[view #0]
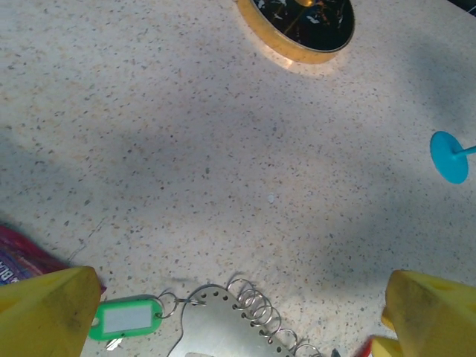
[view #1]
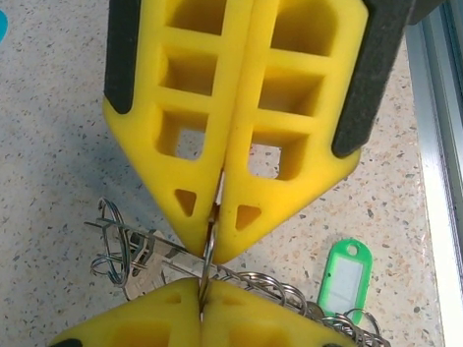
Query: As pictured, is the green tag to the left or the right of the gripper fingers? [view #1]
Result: right
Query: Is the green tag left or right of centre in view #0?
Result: left
